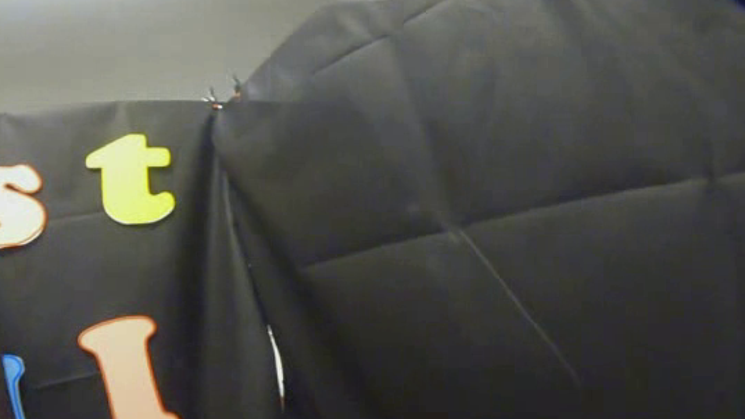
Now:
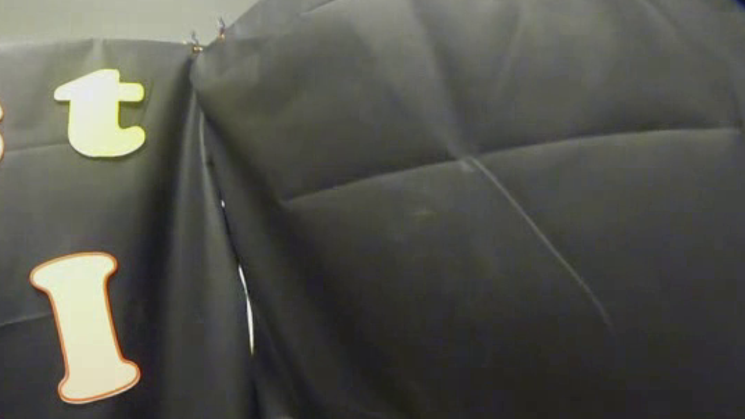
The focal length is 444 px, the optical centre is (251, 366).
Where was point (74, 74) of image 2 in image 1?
[102, 140]
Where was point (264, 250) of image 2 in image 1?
[287, 311]
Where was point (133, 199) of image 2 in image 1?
[167, 262]
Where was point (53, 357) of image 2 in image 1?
[102, 411]
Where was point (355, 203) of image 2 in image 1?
[361, 271]
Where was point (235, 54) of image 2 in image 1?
[250, 118]
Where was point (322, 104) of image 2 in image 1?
[328, 176]
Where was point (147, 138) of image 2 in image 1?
[176, 203]
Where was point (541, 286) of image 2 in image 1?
[518, 349]
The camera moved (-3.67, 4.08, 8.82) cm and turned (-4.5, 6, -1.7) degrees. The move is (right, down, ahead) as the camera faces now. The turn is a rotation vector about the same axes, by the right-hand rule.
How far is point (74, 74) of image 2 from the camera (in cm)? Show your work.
In image 1: (102, 140)
Lens distortion: too large to triangulate
Depth ~ 71.7 cm
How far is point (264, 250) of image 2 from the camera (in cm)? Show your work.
In image 1: (287, 311)
Lens distortion: too large to triangulate
Depth ~ 76.3 cm
